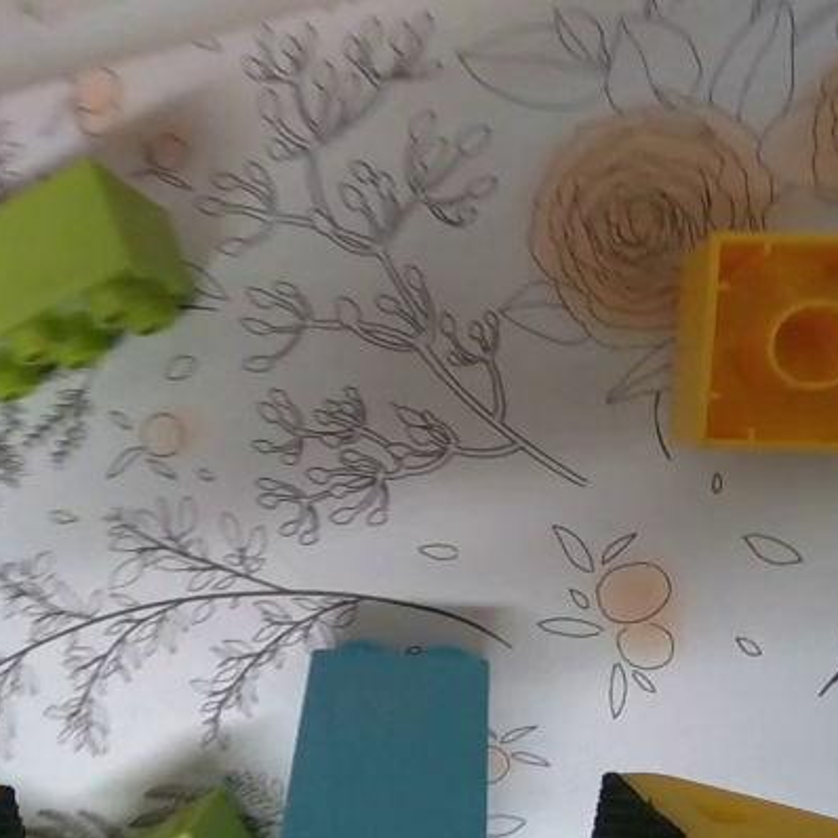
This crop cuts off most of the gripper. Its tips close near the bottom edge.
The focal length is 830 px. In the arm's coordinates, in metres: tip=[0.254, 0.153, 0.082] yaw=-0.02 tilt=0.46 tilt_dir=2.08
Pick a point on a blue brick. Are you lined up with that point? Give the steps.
Blue brick: pixel (384, 822)
Where the gripper would land: (374, 701)
Offset right in the image ≈ 0.004 m
Offset up in the image ≈ -0.015 m
Image right, in the arm's axes = (cos(yaw), sin(yaw)) = (cos(-0.02), sin(-0.02)) = (1.000, -0.020)
Image up, in the arm's axes = (-sin(yaw), cos(yaw)) = (0.020, 1.000)
Move = offset right * image right + offset up * image up = 0.004 * (1.000, -0.020) + (-0.015) * (0.020, 1.000) = (0.004, -0.015) m
Goal = tip + move = (0.254, 0.153) + (0.004, -0.015) = (0.258, 0.138) m
Length of the move = sqrt(0.004^2 + (-0.015)^2) = 0.016 m
Lined up (within 0.02 m)? 0.016 < 0.02, so yes
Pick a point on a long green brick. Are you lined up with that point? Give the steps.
Long green brick: pixel (24, 293)
Where the gripper would land: (374, 701)
Offset right in the image ≈ -0.054 m
Offset up in the image ≈ 0.069 m
Image right, in the arm's axes = (cos(yaw), sin(yaw)) = (cos(-0.02), sin(-0.02)) = (1.000, -0.020)
Image up, in the arm's axes = (-sin(yaw), cos(yaw)) = (0.020, 1.000)
Move = offset right * image right + offset up * image up = -0.054 * (1.000, -0.020) + 0.069 * (0.020, 1.000) = (-0.053, 0.070) m
Goal = tip + move = (0.254, 0.153) + (-0.053, 0.070) = (0.201, 0.223) m
Length of the move = sqrt((-0.053)^2 + 0.070^2) = 0.088 m
Lined up (within 0.02 m)? 0.088 >= 0.02, so no
